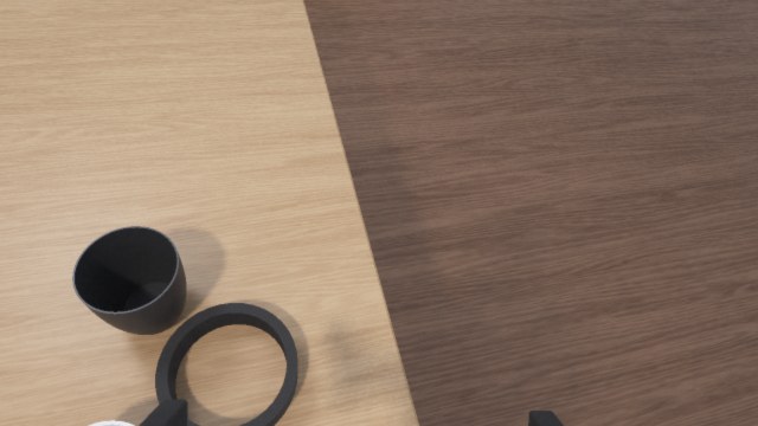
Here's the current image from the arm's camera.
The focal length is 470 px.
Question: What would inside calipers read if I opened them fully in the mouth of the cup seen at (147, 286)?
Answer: About 5.9 centimetres

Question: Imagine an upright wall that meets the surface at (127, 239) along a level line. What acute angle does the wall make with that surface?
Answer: About 2 degrees

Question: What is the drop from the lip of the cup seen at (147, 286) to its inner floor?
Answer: About 6.5 centimetres

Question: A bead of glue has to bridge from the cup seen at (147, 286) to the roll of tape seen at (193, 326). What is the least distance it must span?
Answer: About 0.8 centimetres

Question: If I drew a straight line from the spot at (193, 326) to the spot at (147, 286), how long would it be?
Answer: About 6.2 centimetres

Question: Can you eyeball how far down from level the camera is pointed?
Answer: About 56 degrees

